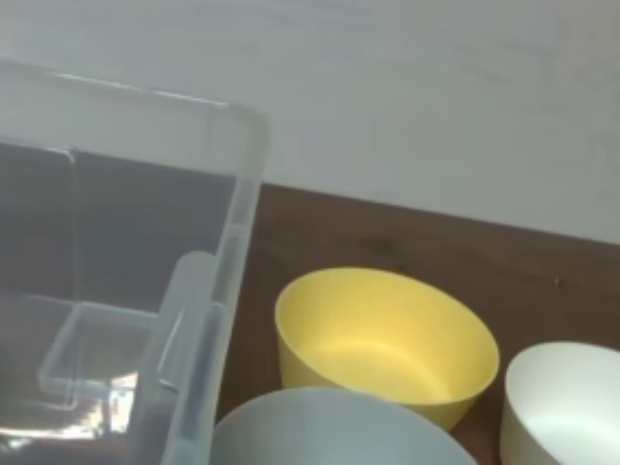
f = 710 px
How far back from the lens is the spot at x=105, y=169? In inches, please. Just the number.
14.0
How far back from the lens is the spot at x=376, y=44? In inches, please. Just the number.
21.7
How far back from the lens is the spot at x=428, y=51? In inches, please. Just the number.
21.8
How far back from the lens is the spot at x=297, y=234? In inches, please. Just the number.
20.9
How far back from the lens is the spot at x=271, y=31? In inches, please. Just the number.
21.4
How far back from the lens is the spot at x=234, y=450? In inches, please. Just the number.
11.6
